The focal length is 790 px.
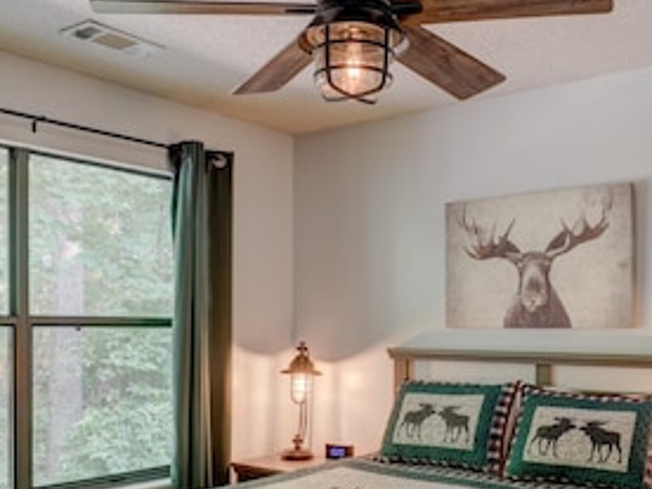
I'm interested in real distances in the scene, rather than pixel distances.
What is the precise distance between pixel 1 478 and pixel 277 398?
1562 mm

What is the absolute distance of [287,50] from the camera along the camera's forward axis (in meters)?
2.25

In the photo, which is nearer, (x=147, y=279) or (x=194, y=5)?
(x=194, y=5)

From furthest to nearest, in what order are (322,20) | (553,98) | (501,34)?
(553,98), (501,34), (322,20)

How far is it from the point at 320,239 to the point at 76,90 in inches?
59.5

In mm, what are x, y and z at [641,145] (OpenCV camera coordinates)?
(1366, -421, 3408)

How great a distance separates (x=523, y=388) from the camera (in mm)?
3410

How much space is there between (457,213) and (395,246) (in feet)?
1.40

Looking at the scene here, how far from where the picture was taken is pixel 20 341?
341 centimetres

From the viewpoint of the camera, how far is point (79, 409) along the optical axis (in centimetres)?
364

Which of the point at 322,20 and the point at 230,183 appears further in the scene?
the point at 230,183

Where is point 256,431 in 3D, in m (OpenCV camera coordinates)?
(-0.38, 1.04, 4.33)

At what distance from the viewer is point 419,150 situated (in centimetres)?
417

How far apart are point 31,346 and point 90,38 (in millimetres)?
1285

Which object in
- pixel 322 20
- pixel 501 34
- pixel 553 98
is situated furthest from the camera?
pixel 553 98

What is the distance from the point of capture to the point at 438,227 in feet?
13.3

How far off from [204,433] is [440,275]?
4.61ft

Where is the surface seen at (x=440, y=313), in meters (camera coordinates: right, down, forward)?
(0.59, 0.35, 3.99)

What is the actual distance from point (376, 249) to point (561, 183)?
1084 mm

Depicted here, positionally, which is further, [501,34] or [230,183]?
[230,183]

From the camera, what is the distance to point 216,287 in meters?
4.06

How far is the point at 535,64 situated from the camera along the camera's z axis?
3420mm

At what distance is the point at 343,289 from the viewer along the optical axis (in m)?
4.41
